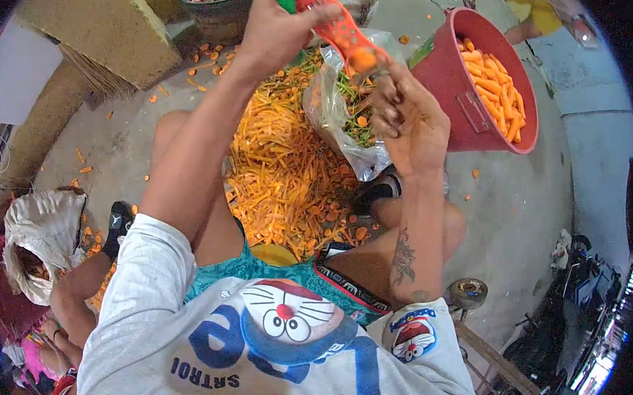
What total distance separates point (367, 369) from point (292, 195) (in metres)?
0.662

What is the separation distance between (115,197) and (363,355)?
3.306ft

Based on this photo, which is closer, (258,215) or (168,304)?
(168,304)

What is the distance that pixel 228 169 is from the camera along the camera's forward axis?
0.773 meters

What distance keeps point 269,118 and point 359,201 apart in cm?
45.4

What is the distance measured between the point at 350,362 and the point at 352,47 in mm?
360

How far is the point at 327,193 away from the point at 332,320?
60.4 centimetres

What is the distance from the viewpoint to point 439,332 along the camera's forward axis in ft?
0.806

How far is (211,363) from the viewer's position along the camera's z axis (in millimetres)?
148

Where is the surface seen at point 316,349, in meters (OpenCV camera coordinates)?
(0.004, 0.180, 0.227)

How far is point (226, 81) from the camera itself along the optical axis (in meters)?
0.197

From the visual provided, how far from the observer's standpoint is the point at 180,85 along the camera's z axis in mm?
700

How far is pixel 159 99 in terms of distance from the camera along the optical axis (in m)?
0.686

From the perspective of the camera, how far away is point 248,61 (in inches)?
7.51

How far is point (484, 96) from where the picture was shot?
45.9 cm

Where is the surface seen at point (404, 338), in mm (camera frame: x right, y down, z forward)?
(128, 196, 259)

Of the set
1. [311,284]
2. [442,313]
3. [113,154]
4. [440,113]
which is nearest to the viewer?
[440,113]

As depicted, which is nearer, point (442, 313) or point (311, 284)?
point (442, 313)

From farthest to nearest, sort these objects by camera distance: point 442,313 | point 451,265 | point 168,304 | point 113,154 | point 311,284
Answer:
point 451,265 → point 113,154 → point 311,284 → point 442,313 → point 168,304

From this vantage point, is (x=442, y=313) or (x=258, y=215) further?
(x=258, y=215)

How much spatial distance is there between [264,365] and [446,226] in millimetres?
360

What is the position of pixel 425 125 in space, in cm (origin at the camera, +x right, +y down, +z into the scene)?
(11.9, -7.8, 21.7)

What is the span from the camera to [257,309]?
23.7cm
